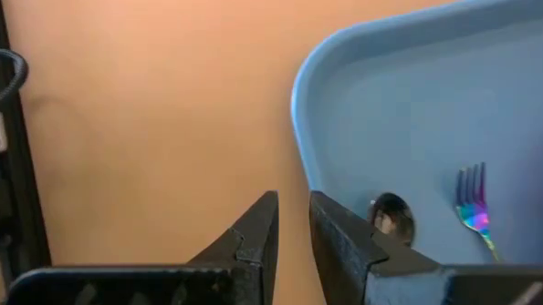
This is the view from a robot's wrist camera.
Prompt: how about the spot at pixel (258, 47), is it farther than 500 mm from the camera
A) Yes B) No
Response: B

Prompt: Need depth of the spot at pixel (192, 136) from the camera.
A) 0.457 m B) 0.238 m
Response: B

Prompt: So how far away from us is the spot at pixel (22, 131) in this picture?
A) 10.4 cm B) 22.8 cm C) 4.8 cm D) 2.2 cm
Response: B

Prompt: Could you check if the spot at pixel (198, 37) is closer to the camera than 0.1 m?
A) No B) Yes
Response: A

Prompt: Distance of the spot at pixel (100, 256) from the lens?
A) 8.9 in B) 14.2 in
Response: A

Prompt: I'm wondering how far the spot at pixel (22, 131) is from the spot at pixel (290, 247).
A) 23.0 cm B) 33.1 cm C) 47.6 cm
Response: A

